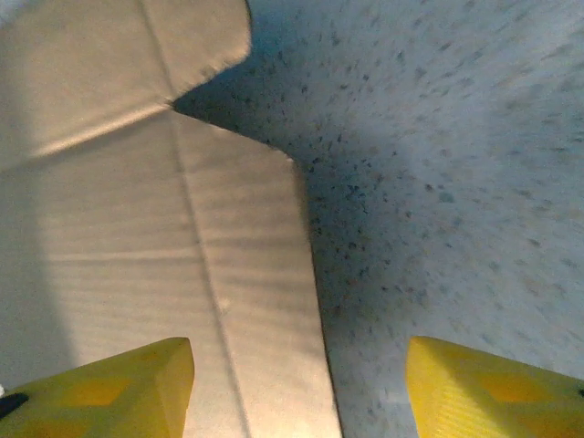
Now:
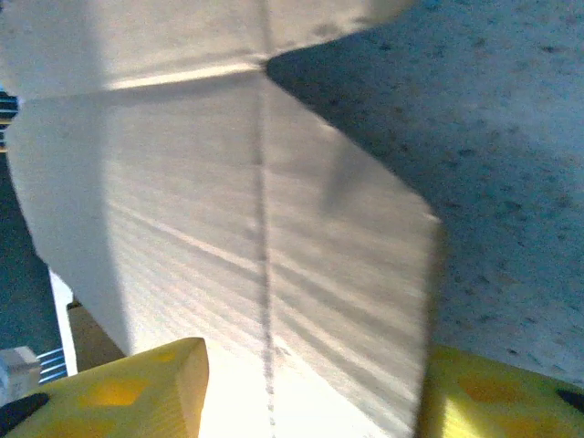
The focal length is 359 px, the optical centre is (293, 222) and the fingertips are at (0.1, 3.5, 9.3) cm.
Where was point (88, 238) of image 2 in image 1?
[31, 305]
